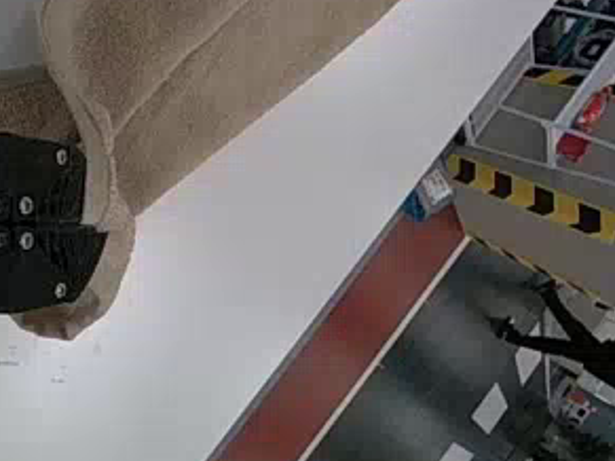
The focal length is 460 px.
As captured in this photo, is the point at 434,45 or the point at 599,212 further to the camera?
the point at 599,212

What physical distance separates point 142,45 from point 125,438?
1.208 feet

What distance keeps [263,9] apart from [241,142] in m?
0.10

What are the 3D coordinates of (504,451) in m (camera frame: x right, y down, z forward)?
(3.703, 4.202, 9.195)

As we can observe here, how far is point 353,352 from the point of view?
270.2 centimetres

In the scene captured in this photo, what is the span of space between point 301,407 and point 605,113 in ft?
6.78

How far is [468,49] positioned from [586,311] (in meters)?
6.91

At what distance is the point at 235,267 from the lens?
44.1 centimetres

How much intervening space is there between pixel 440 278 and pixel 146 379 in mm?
2904

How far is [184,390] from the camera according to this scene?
470 millimetres

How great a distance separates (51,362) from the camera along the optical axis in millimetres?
340

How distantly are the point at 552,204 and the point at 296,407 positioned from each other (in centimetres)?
160.5

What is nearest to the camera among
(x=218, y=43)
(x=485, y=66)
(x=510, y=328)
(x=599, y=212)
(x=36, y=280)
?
(x=36, y=280)

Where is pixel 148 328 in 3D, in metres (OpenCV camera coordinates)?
(-0.141, 0.087, 0.397)

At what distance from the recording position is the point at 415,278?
2853 millimetres

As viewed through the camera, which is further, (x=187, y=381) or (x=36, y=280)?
(x=187, y=381)

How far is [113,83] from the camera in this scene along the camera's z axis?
0.27 metres

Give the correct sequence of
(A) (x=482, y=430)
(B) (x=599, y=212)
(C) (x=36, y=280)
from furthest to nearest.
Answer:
(A) (x=482, y=430), (B) (x=599, y=212), (C) (x=36, y=280)

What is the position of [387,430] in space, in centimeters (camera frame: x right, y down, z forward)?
(64.0, 162.4, 384.0)

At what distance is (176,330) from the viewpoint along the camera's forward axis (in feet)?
1.39

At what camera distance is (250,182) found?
15.99 inches

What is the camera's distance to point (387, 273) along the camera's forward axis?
8.388 ft
